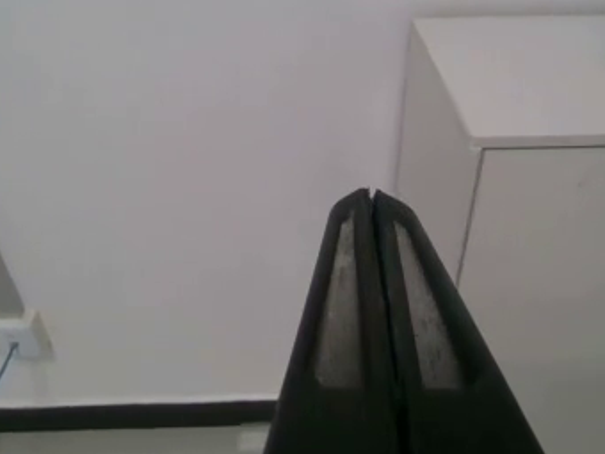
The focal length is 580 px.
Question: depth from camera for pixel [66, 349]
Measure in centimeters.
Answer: 102.0cm

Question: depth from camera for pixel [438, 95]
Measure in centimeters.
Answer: 55.3cm

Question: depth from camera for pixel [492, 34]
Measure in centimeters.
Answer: 62.2cm

